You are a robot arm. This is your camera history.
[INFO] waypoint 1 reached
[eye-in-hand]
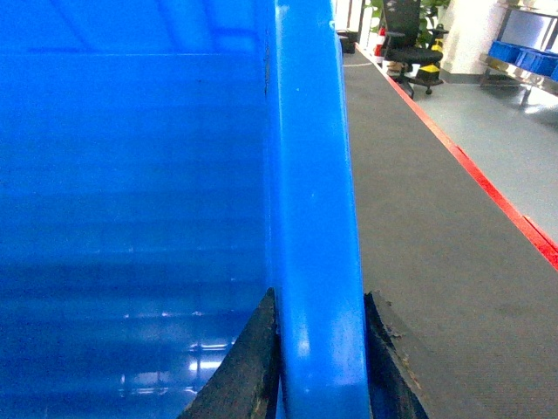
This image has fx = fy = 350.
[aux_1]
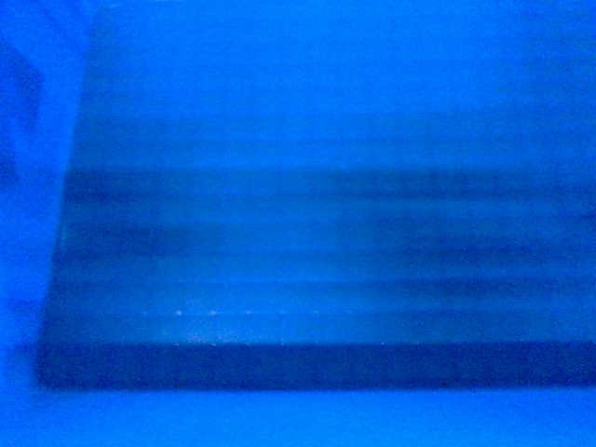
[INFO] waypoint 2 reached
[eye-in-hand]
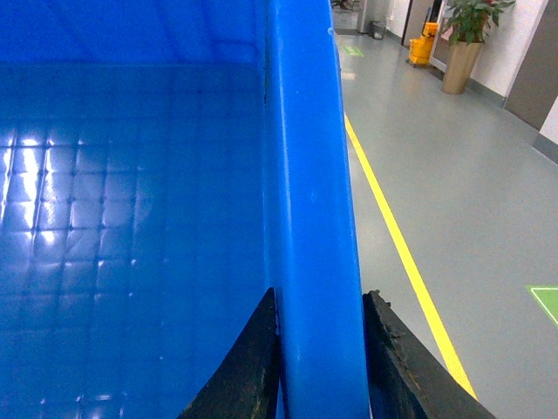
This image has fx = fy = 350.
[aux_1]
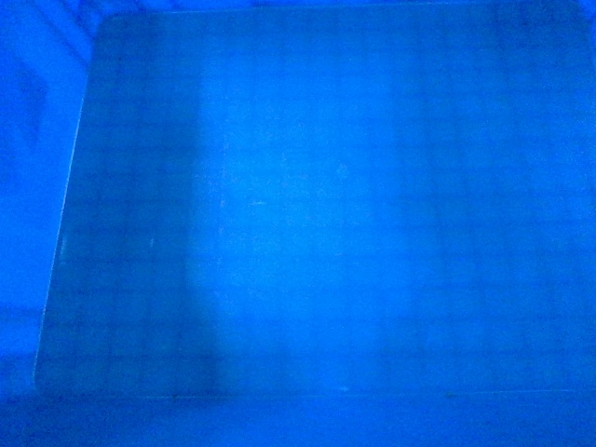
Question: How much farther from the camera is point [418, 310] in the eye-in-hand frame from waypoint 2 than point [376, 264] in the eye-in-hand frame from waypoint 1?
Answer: 0.917 m

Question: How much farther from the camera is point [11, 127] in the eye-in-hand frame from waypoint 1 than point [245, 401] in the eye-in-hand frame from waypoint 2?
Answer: 0.183 m

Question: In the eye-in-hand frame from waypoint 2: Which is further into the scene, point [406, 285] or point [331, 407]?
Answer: Point [406, 285]

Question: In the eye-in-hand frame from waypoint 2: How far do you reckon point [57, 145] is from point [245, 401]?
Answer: 0.256 m

